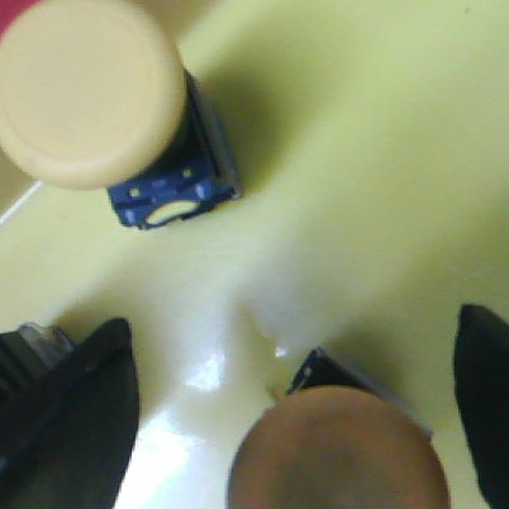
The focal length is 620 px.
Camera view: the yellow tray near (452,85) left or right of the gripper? Right.
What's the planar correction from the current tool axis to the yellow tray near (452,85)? 4.6 cm right; 3.4 cm up.
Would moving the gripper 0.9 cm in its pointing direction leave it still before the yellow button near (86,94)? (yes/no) Yes.
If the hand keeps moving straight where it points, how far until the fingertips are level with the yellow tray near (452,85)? 9.2 cm.
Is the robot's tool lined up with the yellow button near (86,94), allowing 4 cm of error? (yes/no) No.
